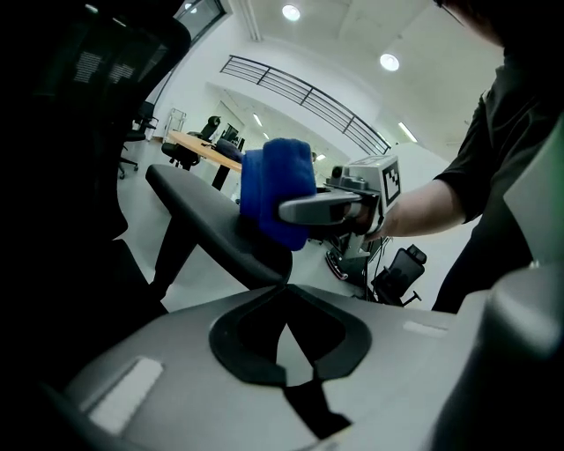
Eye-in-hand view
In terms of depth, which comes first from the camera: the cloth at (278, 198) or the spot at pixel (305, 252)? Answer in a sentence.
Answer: When the cloth at (278, 198) and the spot at pixel (305, 252) are compared by distance to the camera, the closer is the cloth at (278, 198).
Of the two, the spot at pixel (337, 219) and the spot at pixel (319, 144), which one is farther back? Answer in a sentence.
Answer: Between the spot at pixel (337, 219) and the spot at pixel (319, 144), the more distant from the lens is the spot at pixel (319, 144).
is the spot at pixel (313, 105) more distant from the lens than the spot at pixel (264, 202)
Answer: Yep
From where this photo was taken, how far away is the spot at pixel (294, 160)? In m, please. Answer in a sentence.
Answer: The spot at pixel (294, 160) lies at roughly 0.131 meters from the camera.
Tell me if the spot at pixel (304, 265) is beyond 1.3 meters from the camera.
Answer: Yep
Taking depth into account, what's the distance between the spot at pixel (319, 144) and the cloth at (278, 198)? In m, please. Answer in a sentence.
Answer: The Euclidean distance from the spot at pixel (319, 144) to the cloth at (278, 198) measures 4.666 meters.
